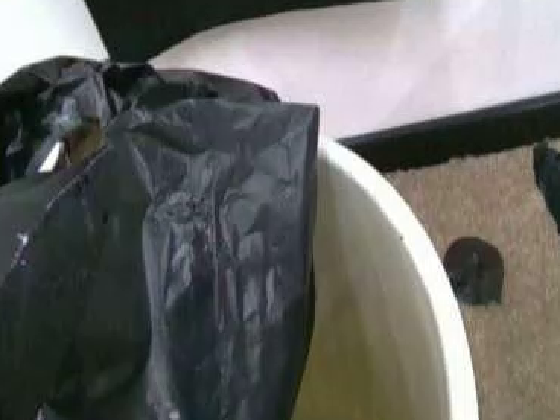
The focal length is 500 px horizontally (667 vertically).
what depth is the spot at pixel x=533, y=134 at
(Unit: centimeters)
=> 55.5
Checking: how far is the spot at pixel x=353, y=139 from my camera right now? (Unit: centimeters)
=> 56.5
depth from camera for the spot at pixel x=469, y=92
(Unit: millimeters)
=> 526
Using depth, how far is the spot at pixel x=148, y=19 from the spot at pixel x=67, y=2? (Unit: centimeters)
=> 9.3
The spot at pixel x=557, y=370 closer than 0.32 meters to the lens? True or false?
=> false
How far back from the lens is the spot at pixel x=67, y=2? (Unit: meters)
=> 0.465
